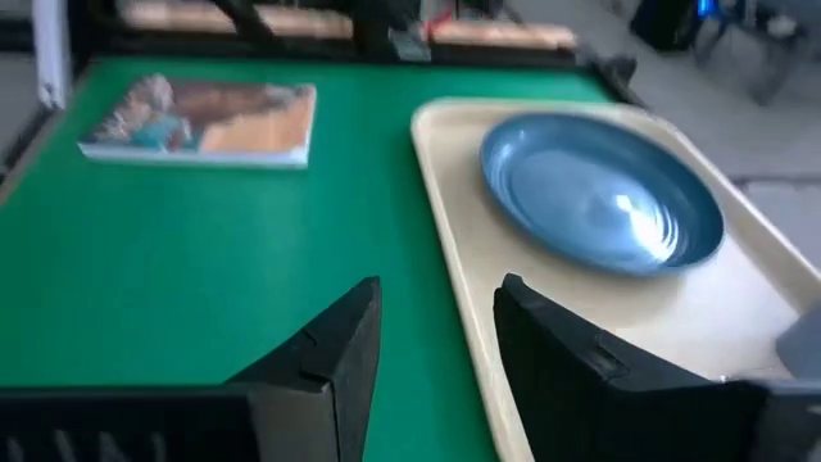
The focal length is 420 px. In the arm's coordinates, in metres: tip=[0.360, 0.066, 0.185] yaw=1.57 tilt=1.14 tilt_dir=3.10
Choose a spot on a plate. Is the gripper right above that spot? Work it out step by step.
Plate: at (602, 193)
Where the gripper would land: below the image
Offset right in the image ≈ 0.219 m
Offset up in the image ≈ 0.288 m
Image right, in the arm's axes = (cos(yaw), sin(yaw)) = (cos(1.57), sin(1.57)) = (0.001, 1.000)
Image up, in the arm's axes = (-sin(yaw), cos(yaw)) = (-1.000, 0.001)
Move = offset right · image right + offset up · image up = 0.219 · (0.001, 1.000) + 0.288 · (-1.000, 0.001) = (-0.288, 0.219) m
Target = tip + move = (0.360, 0.066) + (-0.288, 0.219) = (0.072, 0.285) m
Length of the move = √((-0.288)² + 0.219²) = 0.362 m
Lined up (within 0.02 m)? 0.362 ≥ 0.02, so no
